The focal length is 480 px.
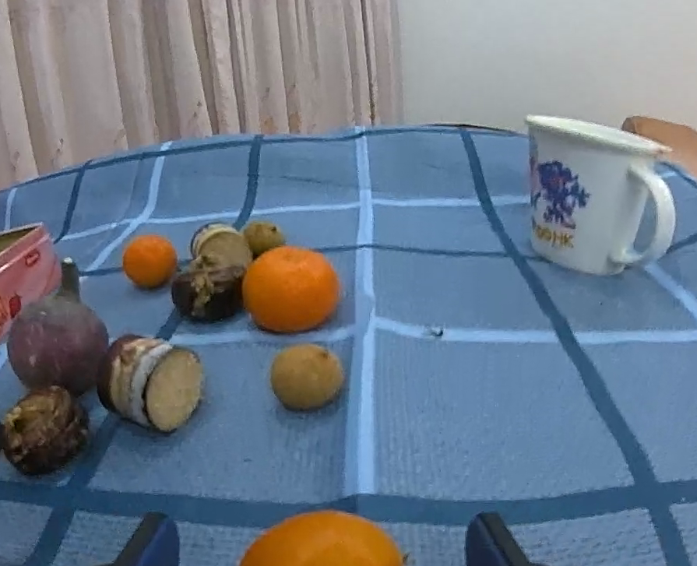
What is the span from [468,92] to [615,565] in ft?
8.65

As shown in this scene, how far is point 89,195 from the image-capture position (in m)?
0.47

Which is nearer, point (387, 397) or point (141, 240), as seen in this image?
point (387, 397)

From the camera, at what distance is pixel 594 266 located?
296mm

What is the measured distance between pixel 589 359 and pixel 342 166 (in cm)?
30.7

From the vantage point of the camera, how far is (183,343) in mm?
228

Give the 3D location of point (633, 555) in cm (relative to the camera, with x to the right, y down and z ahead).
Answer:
(9.1, 7.7, 11.0)

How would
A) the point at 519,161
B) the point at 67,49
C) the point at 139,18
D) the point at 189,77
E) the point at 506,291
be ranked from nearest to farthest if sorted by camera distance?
the point at 506,291
the point at 519,161
the point at 67,49
the point at 139,18
the point at 189,77

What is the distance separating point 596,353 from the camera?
8.27 inches

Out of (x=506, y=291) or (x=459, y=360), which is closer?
(x=459, y=360)

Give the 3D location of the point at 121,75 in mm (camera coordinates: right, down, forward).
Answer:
(-660, -673, 1248)

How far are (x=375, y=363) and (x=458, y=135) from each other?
332 mm

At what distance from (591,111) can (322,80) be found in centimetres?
133.9

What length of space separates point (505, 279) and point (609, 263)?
0.08 metres

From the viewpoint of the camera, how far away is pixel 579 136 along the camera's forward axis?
0.26 metres

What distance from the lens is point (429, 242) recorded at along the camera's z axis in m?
0.34

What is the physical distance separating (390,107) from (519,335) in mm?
2482

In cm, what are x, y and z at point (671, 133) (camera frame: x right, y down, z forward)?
(96.3, -51.8, 116.1)

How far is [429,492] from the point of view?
0.14 m

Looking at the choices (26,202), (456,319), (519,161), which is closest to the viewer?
(456,319)

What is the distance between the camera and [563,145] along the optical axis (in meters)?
0.27

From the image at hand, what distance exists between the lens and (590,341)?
22.0 cm

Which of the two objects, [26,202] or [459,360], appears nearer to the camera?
[459,360]
